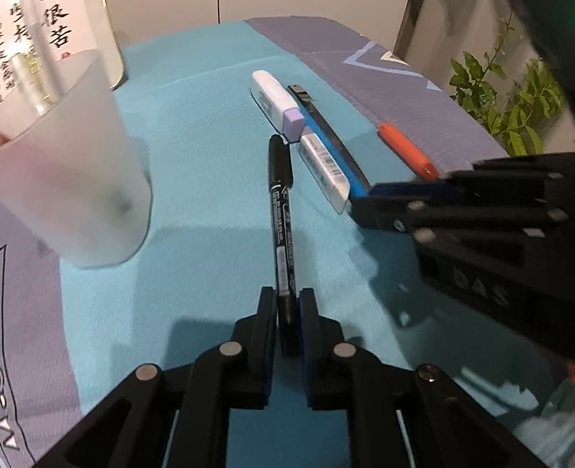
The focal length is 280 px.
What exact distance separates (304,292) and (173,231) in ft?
0.27

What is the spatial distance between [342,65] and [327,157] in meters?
0.18

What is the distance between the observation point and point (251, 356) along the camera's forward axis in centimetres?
7.7

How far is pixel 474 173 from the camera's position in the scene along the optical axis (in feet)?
0.37

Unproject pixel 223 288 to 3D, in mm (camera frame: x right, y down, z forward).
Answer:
(-32, 27, 131)

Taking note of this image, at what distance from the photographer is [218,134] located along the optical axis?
0.19 m

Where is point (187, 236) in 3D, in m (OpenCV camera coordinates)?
(-0.055, 0.002, 0.144)

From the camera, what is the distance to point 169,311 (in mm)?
122

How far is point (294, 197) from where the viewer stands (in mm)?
163

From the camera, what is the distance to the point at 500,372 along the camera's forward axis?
0.11 meters

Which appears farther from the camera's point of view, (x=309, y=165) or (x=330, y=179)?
(x=309, y=165)

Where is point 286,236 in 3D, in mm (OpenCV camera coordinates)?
(0, 1, 141)

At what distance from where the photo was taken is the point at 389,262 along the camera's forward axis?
145mm

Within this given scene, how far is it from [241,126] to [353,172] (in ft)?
0.30

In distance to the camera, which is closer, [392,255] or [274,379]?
[274,379]

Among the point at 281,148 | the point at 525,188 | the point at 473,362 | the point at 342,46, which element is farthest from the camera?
the point at 342,46

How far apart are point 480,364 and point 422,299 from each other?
2.22 inches

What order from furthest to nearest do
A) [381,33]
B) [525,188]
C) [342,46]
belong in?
[381,33], [342,46], [525,188]

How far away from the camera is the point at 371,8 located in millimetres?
538

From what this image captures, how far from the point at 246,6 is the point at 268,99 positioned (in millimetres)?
500

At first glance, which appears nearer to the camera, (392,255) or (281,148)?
(392,255)

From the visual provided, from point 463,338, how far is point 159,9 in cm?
68.9

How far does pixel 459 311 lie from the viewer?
5.14 inches
